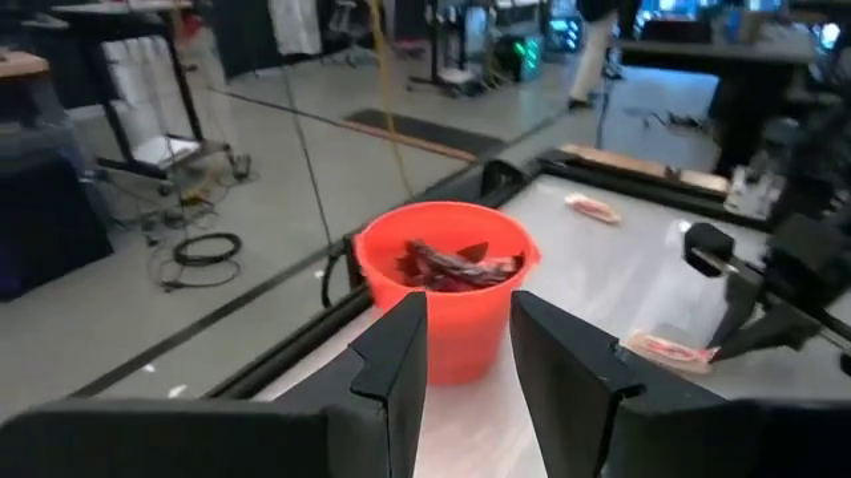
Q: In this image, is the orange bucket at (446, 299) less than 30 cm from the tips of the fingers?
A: Yes
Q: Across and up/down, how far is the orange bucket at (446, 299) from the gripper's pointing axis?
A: Right 0.2 cm / down 9.5 cm
